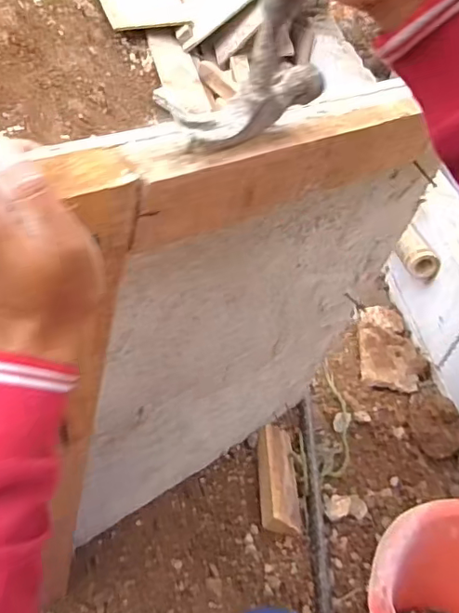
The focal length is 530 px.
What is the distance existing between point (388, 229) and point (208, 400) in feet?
1.051

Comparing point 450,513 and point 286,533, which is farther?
point 286,533

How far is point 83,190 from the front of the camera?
0.866ft

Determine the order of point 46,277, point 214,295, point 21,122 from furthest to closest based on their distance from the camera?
1. point 21,122
2. point 214,295
3. point 46,277

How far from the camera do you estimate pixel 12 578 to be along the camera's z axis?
267mm

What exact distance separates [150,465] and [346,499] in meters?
0.372

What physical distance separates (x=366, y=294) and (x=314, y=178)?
90.8cm

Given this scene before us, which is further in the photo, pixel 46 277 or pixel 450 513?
pixel 450 513

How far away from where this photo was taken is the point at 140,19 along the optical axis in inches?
75.08

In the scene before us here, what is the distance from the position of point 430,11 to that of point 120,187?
168mm

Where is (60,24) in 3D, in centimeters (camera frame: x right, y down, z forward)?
(-56.3, -94.4, 157.6)

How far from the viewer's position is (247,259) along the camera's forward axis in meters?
0.523

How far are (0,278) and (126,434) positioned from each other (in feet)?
1.344

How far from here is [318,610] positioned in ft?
2.835

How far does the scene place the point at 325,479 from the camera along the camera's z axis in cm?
100.4

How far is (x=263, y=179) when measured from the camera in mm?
362

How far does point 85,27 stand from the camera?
1737mm

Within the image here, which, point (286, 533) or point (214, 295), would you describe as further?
point (286, 533)

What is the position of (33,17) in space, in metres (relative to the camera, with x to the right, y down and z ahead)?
(-0.624, -0.923, 1.487)

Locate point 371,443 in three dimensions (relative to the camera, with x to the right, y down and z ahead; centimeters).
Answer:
(24.6, 23.0, 107.3)

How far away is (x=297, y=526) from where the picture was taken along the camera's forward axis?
913mm

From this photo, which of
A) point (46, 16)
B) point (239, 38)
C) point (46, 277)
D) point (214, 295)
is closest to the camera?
point (46, 277)

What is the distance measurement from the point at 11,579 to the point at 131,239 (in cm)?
17.8
